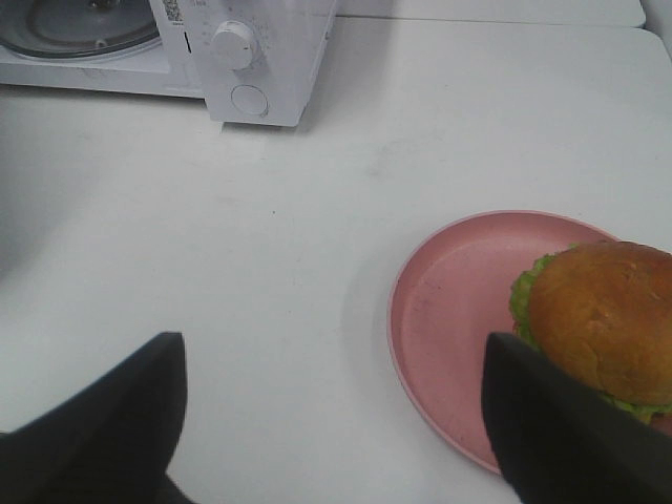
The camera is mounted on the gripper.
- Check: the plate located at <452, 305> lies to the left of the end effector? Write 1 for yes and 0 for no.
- 0
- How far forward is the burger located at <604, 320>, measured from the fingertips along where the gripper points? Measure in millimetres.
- 123mm
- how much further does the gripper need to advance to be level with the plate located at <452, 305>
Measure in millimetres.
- 248mm
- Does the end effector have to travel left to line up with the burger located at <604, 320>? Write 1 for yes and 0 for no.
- 0
